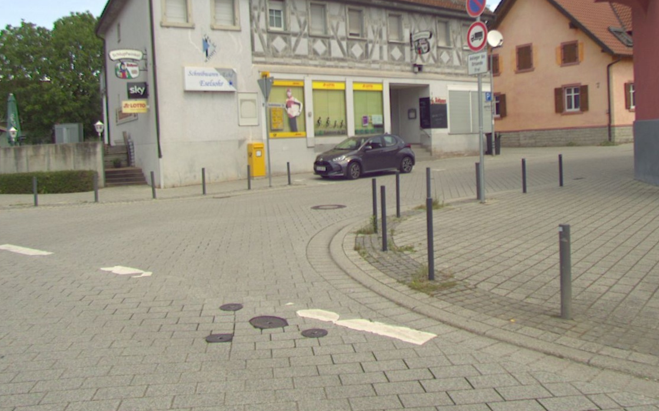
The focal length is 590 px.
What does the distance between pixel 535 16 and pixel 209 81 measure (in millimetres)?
23580

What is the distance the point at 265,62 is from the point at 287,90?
4.49 ft

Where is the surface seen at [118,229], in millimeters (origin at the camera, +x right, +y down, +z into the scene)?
(-3779, 415, 10549)

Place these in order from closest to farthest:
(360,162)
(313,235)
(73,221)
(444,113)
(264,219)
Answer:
(313,235) → (264,219) → (73,221) → (360,162) → (444,113)

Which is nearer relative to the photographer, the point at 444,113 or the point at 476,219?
the point at 476,219

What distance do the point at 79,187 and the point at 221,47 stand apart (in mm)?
6798

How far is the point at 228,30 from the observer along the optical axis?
20895 millimetres

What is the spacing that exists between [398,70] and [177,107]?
10789mm

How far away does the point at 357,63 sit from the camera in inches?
976

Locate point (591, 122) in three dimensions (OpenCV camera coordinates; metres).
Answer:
(14.97, -4.65, 33.52)

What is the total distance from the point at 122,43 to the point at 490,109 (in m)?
17.1

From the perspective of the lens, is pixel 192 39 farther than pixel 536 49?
No

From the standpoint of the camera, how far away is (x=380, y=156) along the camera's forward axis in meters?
20.7

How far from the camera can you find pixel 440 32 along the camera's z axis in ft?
92.3

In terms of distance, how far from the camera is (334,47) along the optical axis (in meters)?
24.0

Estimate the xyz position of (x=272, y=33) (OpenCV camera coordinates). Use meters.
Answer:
(-2.20, -6.44, 22.15)

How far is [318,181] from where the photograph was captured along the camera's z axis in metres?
20.1

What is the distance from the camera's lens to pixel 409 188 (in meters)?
16.4

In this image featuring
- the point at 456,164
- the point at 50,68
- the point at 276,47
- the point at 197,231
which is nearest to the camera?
the point at 197,231

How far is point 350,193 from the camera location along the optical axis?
15.7m

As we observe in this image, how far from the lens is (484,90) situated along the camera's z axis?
29639 millimetres

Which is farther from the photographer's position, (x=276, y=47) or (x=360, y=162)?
(x=276, y=47)

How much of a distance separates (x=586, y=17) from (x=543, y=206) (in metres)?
27.6
